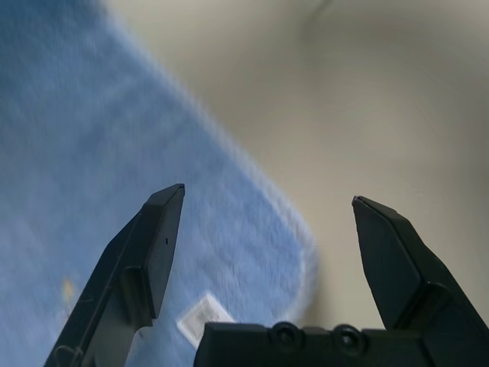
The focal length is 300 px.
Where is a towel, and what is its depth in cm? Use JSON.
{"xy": [101, 129], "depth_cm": 19.0}
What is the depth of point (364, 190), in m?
0.175
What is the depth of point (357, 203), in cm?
11.8
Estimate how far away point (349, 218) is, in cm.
17.4
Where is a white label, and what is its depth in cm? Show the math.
Position in the image: (208, 310)
Opposite edges: (186, 337), (222, 306)
Size in pixels = √((222 − 186)² + (337 − 306)²) = 48 px
True size ≈ 2.6 cm
Depth = focal length × true size / size in pixels = 300 × 2.6 / 48 = 16.2 cm
